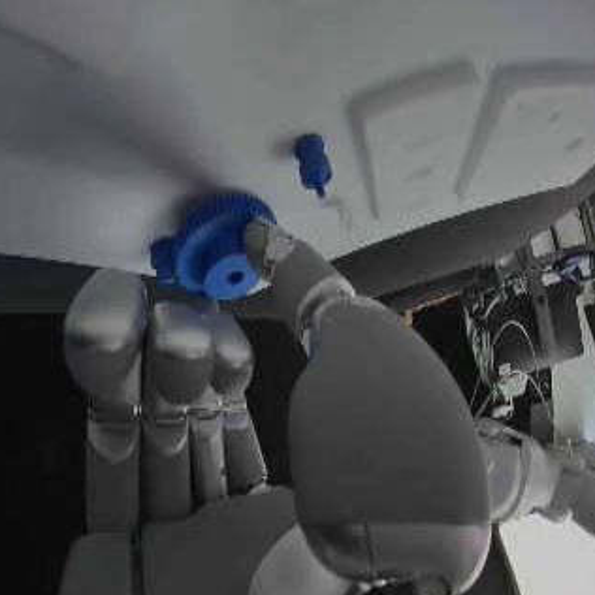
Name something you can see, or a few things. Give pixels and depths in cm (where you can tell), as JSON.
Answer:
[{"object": "small blue peg", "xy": [315, 162], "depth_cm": 10.0}, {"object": "board", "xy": [202, 25]}]

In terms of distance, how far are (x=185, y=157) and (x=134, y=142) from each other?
0.84 inches

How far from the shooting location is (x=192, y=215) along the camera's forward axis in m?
0.121

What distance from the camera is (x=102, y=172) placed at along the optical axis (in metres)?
0.078

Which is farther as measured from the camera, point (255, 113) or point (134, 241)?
point (134, 241)

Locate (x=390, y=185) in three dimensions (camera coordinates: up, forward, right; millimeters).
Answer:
(53, 140, 54)

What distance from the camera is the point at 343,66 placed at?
0.074 metres

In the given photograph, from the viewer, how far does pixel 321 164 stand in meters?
0.100

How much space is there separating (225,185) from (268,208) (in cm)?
2.5

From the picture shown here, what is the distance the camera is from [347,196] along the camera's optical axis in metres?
0.155

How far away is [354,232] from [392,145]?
10.4 cm

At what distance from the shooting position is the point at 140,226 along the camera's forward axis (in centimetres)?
11.8

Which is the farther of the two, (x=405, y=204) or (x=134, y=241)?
(x=405, y=204)

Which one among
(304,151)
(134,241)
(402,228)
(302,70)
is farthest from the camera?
(402,228)

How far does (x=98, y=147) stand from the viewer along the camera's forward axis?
0.068 meters

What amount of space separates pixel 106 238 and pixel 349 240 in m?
0.183

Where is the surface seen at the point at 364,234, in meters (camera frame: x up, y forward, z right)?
(0.045, 0.219, 0.058)

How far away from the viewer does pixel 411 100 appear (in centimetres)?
8.4
